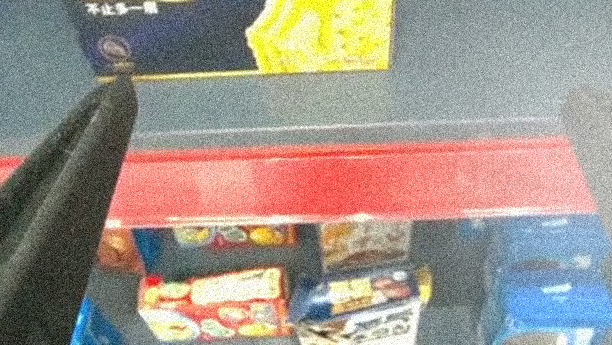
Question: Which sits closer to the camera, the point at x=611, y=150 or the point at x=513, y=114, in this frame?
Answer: point at x=611, y=150

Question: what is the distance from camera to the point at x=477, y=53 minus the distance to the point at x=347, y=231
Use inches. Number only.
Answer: -13.1

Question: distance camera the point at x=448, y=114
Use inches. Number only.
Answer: 10.6

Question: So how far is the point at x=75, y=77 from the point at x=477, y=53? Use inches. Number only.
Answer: 8.7

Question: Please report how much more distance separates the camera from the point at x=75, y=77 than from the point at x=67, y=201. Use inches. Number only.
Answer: 8.2

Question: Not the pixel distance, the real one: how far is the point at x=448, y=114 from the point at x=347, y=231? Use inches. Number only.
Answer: 14.6

